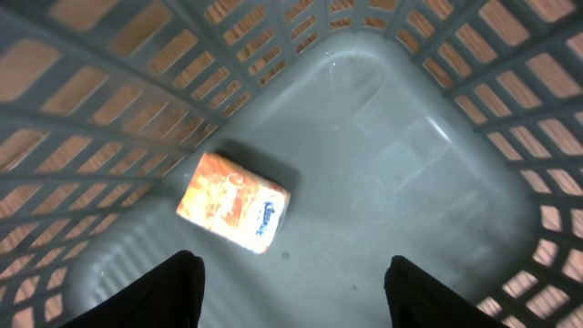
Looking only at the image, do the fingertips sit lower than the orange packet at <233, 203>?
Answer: Yes.
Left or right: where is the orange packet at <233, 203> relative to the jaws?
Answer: Confirmed: left.
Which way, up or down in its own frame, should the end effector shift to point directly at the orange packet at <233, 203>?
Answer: Go down.
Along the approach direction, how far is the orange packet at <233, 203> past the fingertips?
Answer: Around 119 mm to go.
